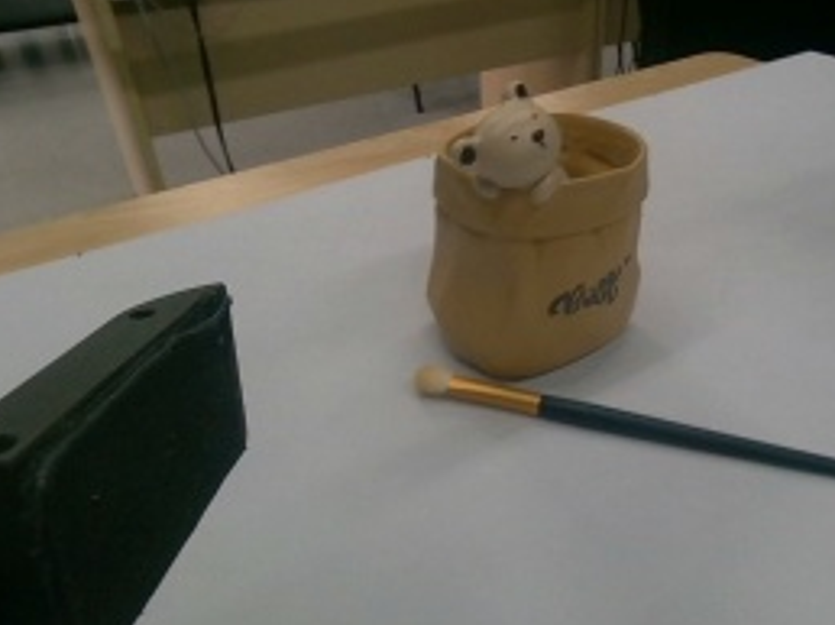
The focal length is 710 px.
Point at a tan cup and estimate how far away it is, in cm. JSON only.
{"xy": [535, 263], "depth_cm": 23.7}
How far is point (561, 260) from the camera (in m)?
0.24
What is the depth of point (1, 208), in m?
1.93
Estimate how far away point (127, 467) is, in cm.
6.8
